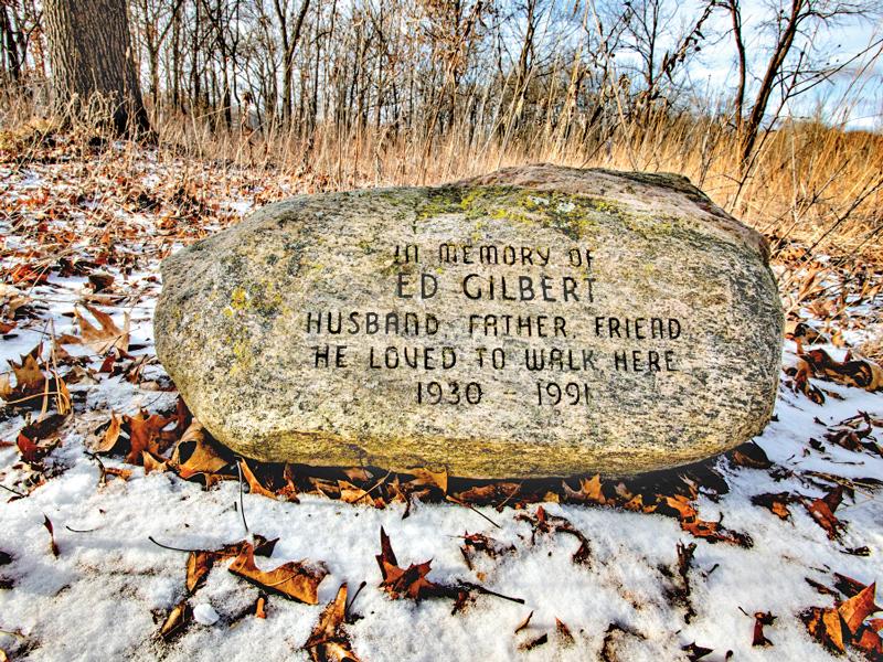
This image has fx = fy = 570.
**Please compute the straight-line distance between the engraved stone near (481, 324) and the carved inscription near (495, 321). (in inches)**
0.8 in

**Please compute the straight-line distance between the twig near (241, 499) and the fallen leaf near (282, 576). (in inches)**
5.6 in

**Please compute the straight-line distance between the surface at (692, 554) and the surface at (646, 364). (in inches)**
10.3 in

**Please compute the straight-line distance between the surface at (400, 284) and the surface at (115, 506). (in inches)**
19.1 in

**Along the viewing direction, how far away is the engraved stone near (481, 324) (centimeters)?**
85.0 cm

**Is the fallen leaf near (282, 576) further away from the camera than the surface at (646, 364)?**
no

